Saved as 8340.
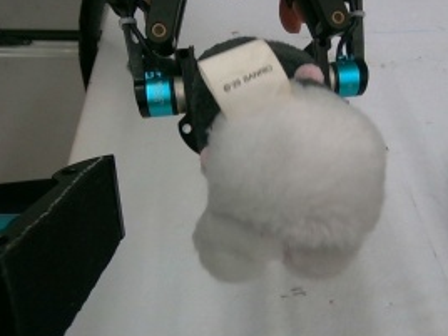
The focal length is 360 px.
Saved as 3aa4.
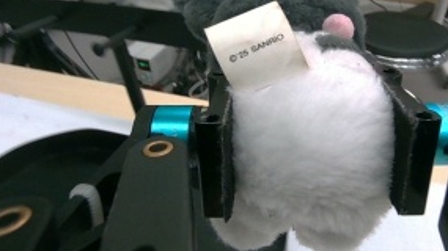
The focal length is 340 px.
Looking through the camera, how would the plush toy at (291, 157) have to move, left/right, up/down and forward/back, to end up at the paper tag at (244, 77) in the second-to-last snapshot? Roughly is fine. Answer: left 10 mm, then up 19 mm, then forward 5 mm
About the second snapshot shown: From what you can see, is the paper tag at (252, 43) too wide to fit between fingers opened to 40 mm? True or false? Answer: false
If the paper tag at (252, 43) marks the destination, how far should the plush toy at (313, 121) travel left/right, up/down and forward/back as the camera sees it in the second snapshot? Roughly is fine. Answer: left 14 mm, then up 19 mm, then forward 9 mm
